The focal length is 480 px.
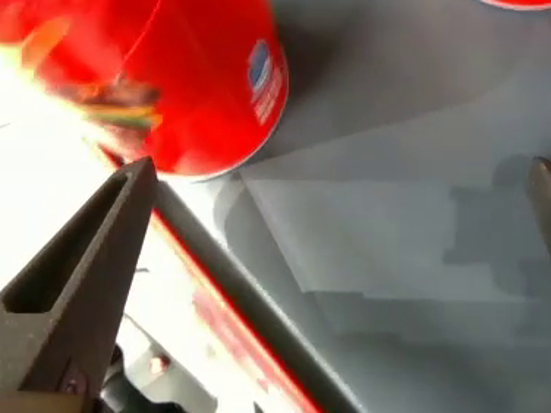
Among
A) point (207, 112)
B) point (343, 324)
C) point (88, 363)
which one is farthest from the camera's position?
point (343, 324)

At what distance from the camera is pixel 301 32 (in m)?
0.165

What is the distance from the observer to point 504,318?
0.462 ft

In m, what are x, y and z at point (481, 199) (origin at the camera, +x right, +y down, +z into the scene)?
(0.065, -0.002, 0.148)

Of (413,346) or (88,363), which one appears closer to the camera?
(88,363)

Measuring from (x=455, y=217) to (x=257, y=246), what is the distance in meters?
0.062

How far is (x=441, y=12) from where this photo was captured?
160mm

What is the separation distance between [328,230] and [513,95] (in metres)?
0.075

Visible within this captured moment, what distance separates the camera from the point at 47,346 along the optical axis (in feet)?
0.250

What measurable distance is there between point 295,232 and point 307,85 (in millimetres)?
50

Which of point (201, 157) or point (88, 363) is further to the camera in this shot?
point (201, 157)

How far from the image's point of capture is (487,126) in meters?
0.152

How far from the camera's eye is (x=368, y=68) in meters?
0.160

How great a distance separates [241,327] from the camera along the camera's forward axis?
0.150 m

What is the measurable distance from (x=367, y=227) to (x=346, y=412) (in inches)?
2.16

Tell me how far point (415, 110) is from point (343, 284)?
6.2cm

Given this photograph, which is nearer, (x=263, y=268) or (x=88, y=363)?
(x=88, y=363)

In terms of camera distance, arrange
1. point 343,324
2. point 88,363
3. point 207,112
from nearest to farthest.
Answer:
point 88,363, point 207,112, point 343,324

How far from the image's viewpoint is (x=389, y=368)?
0.142 meters

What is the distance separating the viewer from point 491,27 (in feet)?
0.517

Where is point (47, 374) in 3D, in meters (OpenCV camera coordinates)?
(-0.035, 0.026, 0.076)

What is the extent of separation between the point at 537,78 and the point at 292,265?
0.101 metres

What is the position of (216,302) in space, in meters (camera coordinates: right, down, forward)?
(-0.019, 0.030, 0.154)
